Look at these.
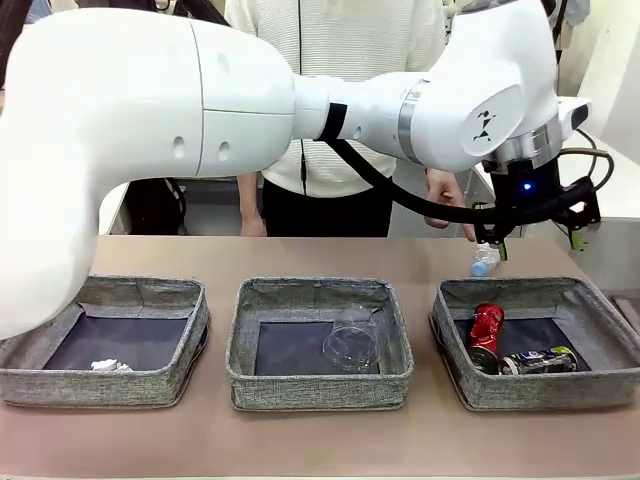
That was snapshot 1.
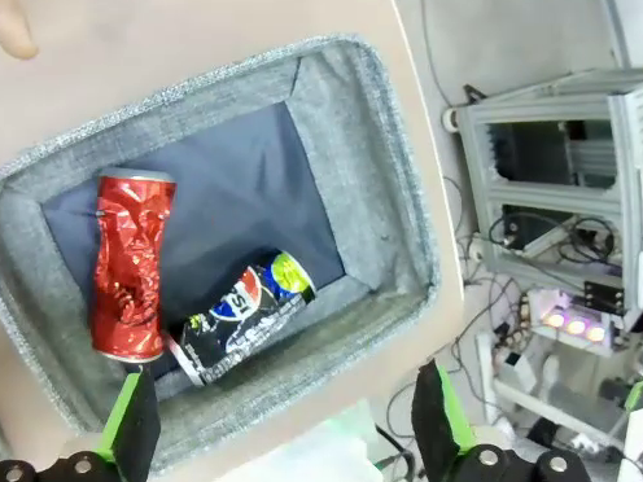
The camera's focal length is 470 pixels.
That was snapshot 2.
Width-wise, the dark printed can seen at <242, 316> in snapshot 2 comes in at 4.7 cm.
